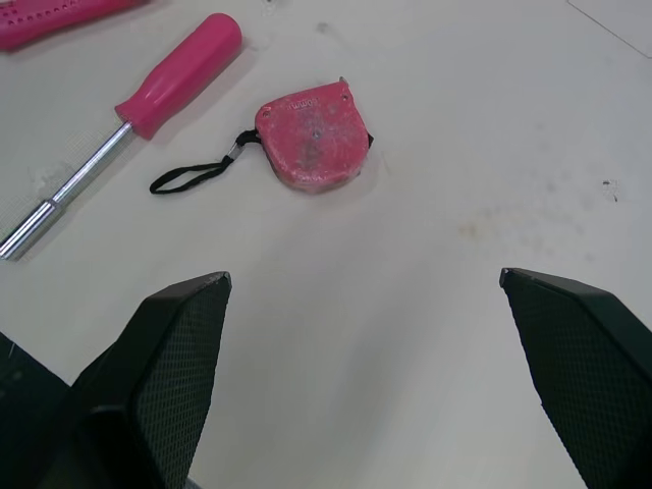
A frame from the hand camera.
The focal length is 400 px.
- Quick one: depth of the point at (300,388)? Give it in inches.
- Somewhere near 8.0 inches.
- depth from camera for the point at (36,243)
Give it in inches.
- Depth: 8.0 inches.
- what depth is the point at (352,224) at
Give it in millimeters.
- Estimated at 233 millimeters.
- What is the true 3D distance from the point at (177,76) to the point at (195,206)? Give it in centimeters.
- Around 7.5 centimeters, point to point.
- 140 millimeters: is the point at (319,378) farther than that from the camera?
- Yes
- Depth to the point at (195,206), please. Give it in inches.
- The point at (195,206) sits about 8.7 inches away.
